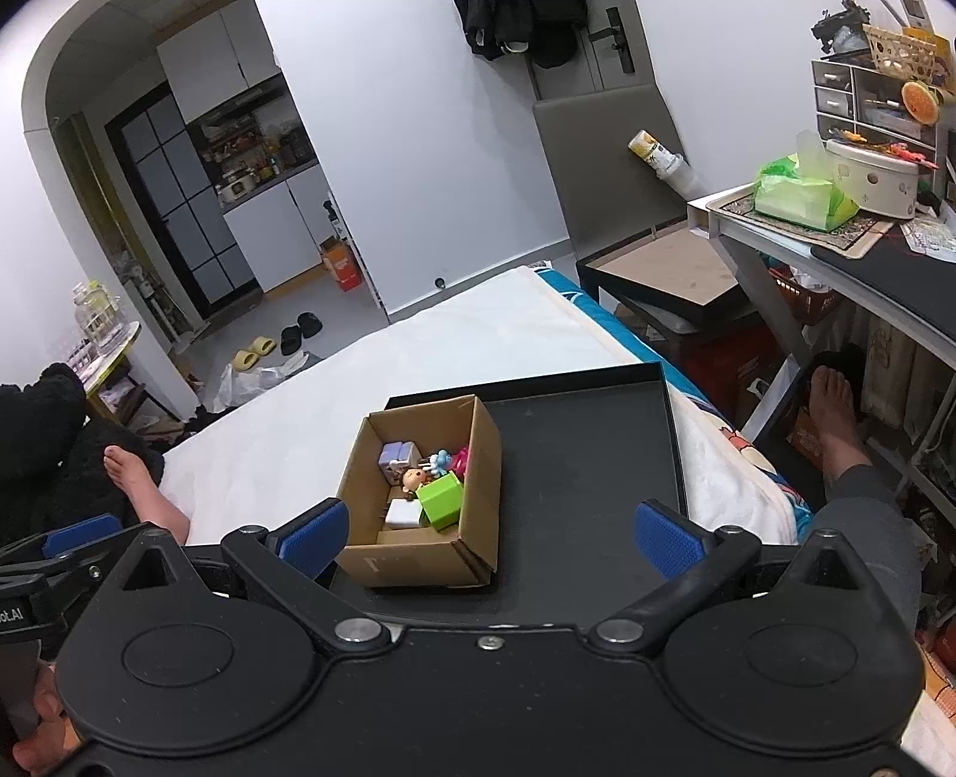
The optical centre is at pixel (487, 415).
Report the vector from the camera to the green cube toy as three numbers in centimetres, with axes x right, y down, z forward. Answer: (-5.0, 10.3, 46.2)
